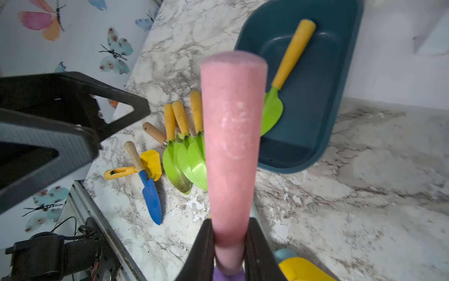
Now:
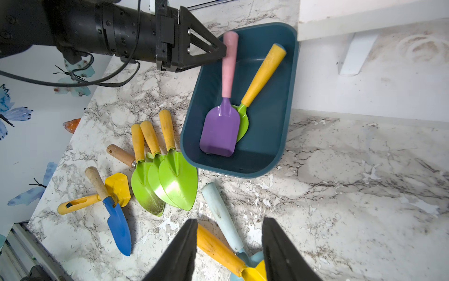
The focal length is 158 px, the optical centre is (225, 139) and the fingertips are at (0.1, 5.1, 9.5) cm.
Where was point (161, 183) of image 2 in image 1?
[189, 164]
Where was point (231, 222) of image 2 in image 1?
[256, 213]
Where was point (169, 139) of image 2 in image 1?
[199, 122]
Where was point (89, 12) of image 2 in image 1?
out of view
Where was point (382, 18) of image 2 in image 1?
out of view
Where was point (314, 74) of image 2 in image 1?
[378, 53]
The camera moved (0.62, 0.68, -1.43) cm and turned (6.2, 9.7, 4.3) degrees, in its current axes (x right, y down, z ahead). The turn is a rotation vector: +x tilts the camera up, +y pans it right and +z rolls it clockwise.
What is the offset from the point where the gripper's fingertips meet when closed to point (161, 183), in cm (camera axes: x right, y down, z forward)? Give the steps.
Match in image 1: (189, 164)
Lens distortion: small
Without the rotation = (189, 164) rotated by (-6.2, -9.7, -4.3) degrees = (161, 188)
Disparity in y = 188 - 183 = 5 px, too small to triangulate
Depth by eye ≈ 29.2 cm
Right of the camera ≈ -11.7 cm
Down from the camera ≈ 7.6 cm
From the fingertips = (right, down, depth) - fingertips = (-11.7, 7.6, 29.2) - (0.1, 5.1, 9.5) = (-11.8, 2.5, 19.7) cm
Between the fingers? no
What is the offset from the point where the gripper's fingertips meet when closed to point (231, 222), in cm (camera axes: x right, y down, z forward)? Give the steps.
Match in image 1: (256, 213)
Lens distortion: small
Without the rotation = (256, 213) rotated by (-6.2, -9.7, -4.3) degrees = (236, 231)
Disparity in y = 231 - 222 = 9 px, too small to triangulate
Depth by eye ≈ 24.0 cm
Right of the camera ≈ 1.0 cm
Down from the camera ≈ 11.7 cm
From the fingertips = (right, down, depth) - fingertips = (1.0, 11.7, 24.0) - (0.1, 5.1, 9.5) = (0.9, 6.6, 14.5) cm
Between the fingers? no
